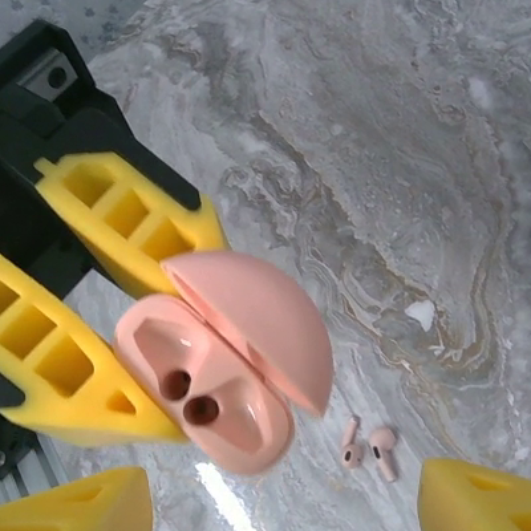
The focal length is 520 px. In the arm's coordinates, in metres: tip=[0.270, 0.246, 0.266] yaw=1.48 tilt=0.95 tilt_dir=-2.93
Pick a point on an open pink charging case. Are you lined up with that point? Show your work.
Open pink charging case: at (236, 369)
Spot straight below the gripper: (447, 514)
Error right in the picture ≈ -0.010 m
Error up in the picture ≈ 0.022 m
Picture right, in the arm's axes = (cos(yaw), sin(yaw)) = (cos(1.48), sin(1.48)) = (0.091, 0.996)
Picture up, in the arm's axes = (-sin(yaw), cos(yaw)) = (-0.996, 0.091)
Move = error right · picture right + error up · picture up = -0.010 · (0.091, 0.996) + 0.022 · (-0.996, 0.091) = (-0.023, -0.008) m
Target = tip + move = (0.270, 0.246) + (-0.023, -0.008) = (0.247, 0.238) m
Length of the move = √((-0.023)² + (-0.008)²) = 0.024 m
Lined up (within 0.02 m)? 0.024 ≥ 0.02, so no
